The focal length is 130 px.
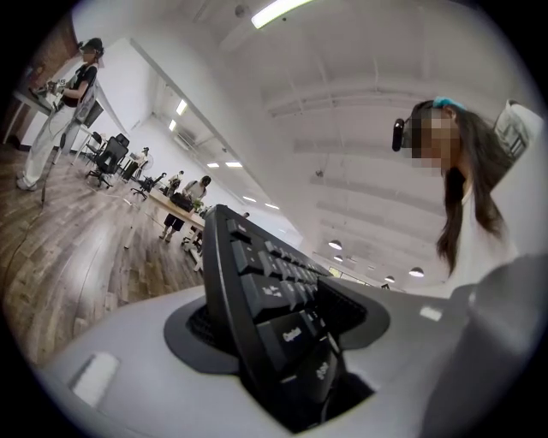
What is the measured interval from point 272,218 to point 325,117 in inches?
166.41

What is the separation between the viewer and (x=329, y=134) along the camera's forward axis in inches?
92.93

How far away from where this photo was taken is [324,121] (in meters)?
2.129

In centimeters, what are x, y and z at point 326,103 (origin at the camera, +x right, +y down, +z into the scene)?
(89.0, -197.8, 174.1)

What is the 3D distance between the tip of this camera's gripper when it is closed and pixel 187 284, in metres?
1.907

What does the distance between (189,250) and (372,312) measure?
3145 millimetres

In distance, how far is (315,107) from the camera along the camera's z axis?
190.6 centimetres

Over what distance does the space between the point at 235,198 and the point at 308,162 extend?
415.7cm

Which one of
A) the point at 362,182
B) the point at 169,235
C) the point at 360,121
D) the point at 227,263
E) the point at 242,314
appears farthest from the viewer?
the point at 362,182

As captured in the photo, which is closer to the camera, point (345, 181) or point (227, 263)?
point (227, 263)

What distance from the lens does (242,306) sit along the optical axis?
0.219ft

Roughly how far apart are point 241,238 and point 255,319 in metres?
0.064

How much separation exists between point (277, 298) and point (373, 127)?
2.861 m

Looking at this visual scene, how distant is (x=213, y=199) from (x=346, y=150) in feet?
18.980

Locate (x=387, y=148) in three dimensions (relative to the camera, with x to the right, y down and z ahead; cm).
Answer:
(216.1, -132.3, 185.4)

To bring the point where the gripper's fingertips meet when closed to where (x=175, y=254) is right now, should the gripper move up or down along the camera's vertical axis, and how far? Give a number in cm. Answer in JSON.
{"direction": "down", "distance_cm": 62.4}

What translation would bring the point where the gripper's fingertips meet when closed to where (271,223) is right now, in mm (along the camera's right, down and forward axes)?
(-178, 257, 5441)

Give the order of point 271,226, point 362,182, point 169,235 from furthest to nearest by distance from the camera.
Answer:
point 271,226, point 362,182, point 169,235

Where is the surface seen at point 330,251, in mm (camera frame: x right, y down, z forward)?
(2378, 1519, 5302)

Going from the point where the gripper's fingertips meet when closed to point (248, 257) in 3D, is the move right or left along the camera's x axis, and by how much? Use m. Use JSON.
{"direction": "left", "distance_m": 0.028}

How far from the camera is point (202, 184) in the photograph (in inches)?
99.88

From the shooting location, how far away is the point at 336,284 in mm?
97

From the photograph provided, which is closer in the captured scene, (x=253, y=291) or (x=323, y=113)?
(x=253, y=291)

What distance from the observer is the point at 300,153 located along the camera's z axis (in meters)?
3.210

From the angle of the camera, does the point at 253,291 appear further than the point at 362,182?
No

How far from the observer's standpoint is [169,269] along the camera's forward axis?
1.378m

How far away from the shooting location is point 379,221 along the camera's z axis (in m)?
3.188
